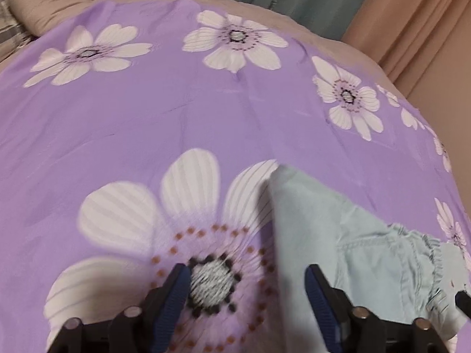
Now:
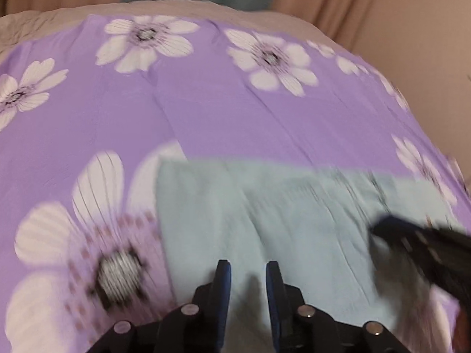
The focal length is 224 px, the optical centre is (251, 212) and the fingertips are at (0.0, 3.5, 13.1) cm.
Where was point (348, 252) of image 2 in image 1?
[405, 301]
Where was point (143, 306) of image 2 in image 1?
[230, 318]
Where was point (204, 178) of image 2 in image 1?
[316, 198]
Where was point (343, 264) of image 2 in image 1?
[401, 309]
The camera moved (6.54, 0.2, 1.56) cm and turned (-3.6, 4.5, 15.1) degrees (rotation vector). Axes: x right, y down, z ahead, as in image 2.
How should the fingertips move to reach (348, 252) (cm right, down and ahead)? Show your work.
Match in image 1: (405, 301)
Lens distortion: too large to triangulate
Estimated depth ≈ 16.9 cm
Right of the camera ≈ 8.0 cm
Down from the camera ≈ 3.3 cm
From the fingertips = (right, down, depth) − fingertips = (8.0, 3.3, 16.9) − (0.0, 3.5, 13.1) = (8.0, -0.2, 3.8) cm
Between the fingers? no
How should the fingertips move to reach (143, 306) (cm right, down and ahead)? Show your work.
Match in image 1: (230, 318)
Lens distortion: too large to triangulate
Estimated depth ≈ 12.7 cm
Right of the camera ≈ -7.2 cm
Down from the camera ≈ 6.3 cm
From the fingertips = (right, down, depth) − fingertips = (-7.2, 6.3, 12.7) − (0.0, 3.5, 13.1) = (-7.2, 2.8, -0.4) cm
Between the fingers? no
